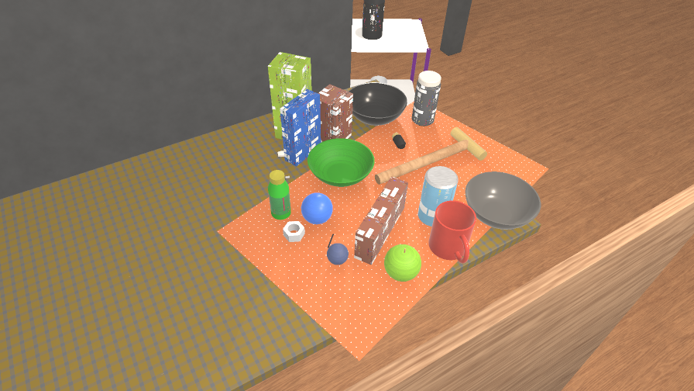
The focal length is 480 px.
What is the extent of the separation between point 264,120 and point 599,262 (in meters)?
0.92

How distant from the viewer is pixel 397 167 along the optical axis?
1120 mm

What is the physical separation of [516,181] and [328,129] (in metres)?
0.45

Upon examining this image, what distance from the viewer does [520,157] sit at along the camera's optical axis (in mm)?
1192

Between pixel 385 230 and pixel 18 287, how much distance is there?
70.3 cm

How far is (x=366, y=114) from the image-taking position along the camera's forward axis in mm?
1295

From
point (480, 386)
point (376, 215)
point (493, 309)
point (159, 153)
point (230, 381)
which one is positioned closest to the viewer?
point (493, 309)

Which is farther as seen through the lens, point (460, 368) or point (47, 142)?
point (47, 142)

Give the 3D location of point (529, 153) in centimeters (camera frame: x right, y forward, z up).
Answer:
(97.6, 257.7, 22.6)

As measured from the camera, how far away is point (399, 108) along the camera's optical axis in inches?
50.41

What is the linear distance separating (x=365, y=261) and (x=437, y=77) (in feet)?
1.69

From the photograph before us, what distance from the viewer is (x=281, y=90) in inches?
43.77

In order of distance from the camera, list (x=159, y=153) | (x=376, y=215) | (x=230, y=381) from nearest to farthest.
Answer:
(x=230, y=381) → (x=376, y=215) → (x=159, y=153)

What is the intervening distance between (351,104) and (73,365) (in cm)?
77.3

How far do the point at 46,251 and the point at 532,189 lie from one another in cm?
101.2

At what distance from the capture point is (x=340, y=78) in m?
1.57

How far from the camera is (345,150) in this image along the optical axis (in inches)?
45.77

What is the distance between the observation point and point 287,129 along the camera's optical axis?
3.562 ft

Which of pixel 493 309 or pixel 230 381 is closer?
pixel 493 309

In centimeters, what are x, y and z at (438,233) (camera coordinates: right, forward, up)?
(17.7, 93.7, -7.5)

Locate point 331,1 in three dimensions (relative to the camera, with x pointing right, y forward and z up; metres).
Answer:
(-0.043, 1.366, 0.551)

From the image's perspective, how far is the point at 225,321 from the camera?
2.833ft
